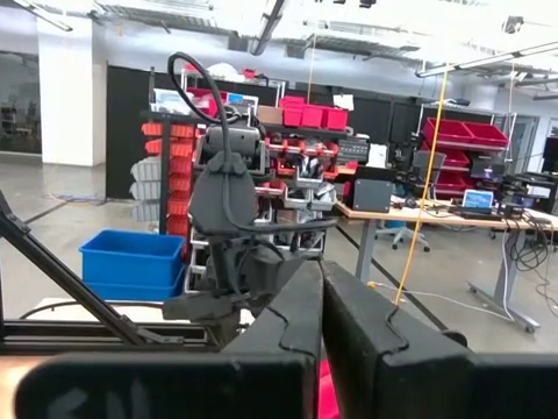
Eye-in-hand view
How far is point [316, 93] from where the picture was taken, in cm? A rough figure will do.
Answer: 496 cm
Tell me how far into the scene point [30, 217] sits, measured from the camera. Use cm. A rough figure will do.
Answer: 372 cm
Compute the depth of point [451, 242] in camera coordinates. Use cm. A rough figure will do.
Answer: 464 cm
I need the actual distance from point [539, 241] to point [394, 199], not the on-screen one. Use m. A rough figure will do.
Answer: 1.16 m
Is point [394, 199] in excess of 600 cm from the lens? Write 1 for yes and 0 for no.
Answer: 0
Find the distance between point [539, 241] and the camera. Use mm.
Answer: 2657 mm
